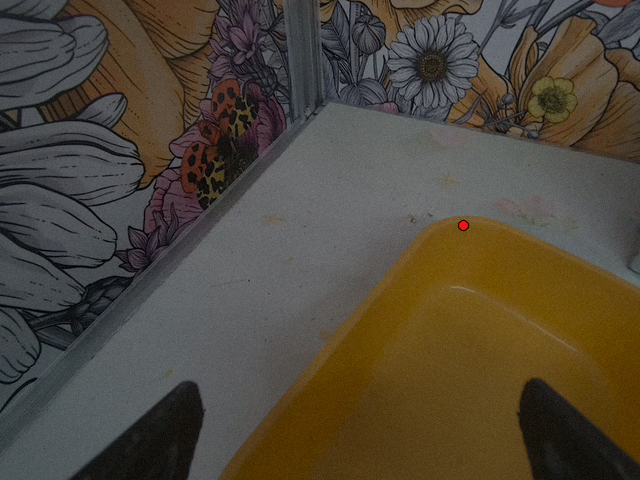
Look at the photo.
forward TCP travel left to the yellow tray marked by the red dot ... 5.7 inches
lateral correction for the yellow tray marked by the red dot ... right
